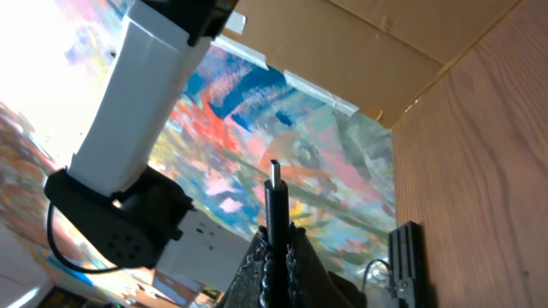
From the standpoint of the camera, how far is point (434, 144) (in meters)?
0.553

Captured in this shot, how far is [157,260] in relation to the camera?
287 millimetres

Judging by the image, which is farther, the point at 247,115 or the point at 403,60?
the point at 247,115

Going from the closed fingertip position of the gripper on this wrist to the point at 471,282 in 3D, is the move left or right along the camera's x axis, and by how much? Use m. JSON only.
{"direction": "right", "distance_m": 0.253}

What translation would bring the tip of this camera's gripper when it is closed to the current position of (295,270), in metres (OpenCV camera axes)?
(0.006, -0.006, -0.027)

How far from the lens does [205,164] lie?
1180 mm

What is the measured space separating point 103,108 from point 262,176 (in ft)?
2.969

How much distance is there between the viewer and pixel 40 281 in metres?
3.696

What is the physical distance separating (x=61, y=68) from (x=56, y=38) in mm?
136

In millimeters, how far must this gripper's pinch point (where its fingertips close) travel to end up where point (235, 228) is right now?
1429

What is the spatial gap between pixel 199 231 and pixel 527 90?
1.648ft

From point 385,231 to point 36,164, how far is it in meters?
2.019

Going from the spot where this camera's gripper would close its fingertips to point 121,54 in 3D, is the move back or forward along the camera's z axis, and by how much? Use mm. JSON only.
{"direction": "forward", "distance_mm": 116}

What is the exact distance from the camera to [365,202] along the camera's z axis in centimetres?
103.3

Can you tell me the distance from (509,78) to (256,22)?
1.775 feet

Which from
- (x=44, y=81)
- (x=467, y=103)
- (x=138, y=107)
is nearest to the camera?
(x=138, y=107)

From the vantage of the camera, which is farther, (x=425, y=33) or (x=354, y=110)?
(x=354, y=110)

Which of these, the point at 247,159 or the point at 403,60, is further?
the point at 247,159

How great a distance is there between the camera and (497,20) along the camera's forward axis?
21.46 inches

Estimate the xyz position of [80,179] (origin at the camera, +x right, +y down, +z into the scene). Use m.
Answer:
(-0.182, 0.025, 0.262)

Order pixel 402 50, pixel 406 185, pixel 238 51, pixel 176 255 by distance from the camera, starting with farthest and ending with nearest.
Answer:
pixel 238 51 → pixel 402 50 → pixel 406 185 → pixel 176 255

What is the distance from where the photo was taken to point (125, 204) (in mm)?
288

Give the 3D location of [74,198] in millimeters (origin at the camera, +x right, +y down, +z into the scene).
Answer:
(-183, 43, 255)

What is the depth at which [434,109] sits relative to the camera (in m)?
0.611

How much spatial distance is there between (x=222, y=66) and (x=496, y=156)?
692mm

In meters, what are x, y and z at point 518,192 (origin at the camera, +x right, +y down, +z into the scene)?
(0.311, 0.049, 0.346)

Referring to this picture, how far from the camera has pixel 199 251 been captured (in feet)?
0.993
